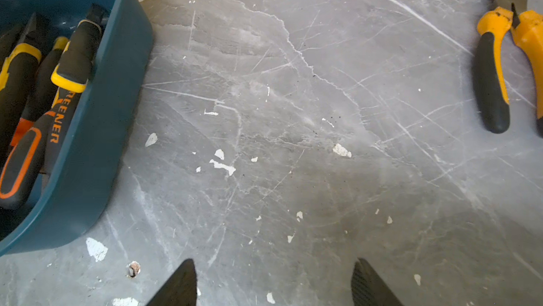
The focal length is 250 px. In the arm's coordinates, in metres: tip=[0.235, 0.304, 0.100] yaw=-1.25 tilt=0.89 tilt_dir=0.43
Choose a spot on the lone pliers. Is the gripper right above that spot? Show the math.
Lone pliers: at (542, 57)
Going straight down, the gripper lands at: (286, 262)
Gap right in the picture ≈ 0.209 m
Gap up in the picture ≈ 0.141 m
Picture right, in the arm's axes = (cos(yaw), sin(yaw)) = (cos(-1.25), sin(-1.25)) = (0.315, -0.949)
Picture up, in the arm's axes = (-sin(yaw), cos(yaw)) = (0.949, 0.315)
Move = gap right × picture right + gap up × picture up = 0.209 × (0.315, -0.949) + 0.141 × (0.949, 0.315) = (0.200, -0.154) m
Goal = tip + move = (0.235, 0.304) + (0.200, -0.154) = (0.435, 0.150) m
Distance to move = √(0.200² + (-0.154)²) = 0.252 m
Lined up (within 0.02 m)? 0.252 ≥ 0.02, so no
